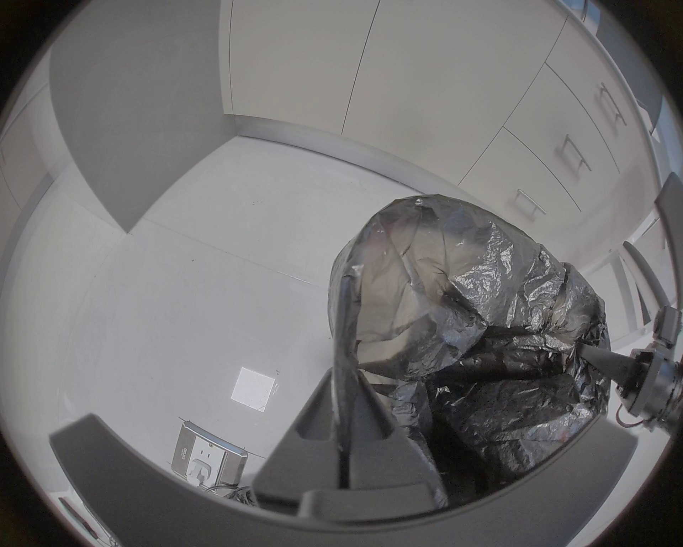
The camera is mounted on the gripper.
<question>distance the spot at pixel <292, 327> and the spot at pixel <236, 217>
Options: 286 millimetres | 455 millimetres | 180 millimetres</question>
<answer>286 millimetres</answer>
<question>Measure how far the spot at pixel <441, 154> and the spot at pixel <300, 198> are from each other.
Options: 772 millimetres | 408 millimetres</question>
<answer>408 millimetres</answer>
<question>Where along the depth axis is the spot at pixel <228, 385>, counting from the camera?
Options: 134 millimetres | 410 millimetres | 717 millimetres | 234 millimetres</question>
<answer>234 millimetres</answer>
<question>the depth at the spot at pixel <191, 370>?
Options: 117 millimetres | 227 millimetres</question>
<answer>227 millimetres</answer>
